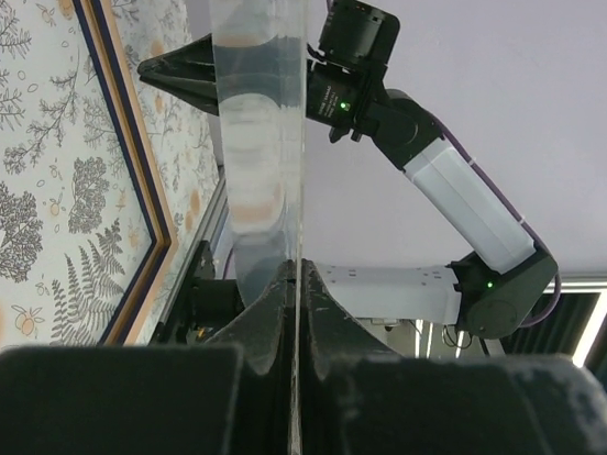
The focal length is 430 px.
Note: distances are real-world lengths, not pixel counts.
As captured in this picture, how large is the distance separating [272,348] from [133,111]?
36.6 cm

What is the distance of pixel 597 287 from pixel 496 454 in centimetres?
105.0

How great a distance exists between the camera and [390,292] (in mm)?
520

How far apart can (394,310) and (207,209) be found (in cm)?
31.9

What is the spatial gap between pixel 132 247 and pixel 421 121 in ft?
1.02

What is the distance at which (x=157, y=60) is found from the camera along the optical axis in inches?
15.77

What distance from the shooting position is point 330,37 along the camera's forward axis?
404 millimetres

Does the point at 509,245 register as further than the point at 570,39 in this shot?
No

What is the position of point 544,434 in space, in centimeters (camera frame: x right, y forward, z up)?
(1.7, 3.0, -1.4)

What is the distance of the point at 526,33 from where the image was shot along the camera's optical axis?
25.22 inches

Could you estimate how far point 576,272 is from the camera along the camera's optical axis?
0.88 m

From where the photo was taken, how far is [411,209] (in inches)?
32.19

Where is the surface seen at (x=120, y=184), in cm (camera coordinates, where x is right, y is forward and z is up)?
(-17.0, 39.7, 4.0)

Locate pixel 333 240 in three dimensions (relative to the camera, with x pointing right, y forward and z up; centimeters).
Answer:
(6.0, 85.9, -2.5)

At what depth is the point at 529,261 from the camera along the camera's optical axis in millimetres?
485

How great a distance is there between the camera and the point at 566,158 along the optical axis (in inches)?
29.53

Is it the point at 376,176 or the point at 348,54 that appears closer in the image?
the point at 348,54

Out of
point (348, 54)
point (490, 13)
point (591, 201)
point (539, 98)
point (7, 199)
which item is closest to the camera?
point (7, 199)

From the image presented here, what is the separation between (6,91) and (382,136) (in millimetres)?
311

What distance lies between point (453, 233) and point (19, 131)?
2.461 ft

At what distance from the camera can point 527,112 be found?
0.71 meters

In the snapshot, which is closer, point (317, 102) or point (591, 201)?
point (317, 102)

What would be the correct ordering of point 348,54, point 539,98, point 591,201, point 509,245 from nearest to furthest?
point 348,54 → point 509,245 → point 539,98 → point 591,201
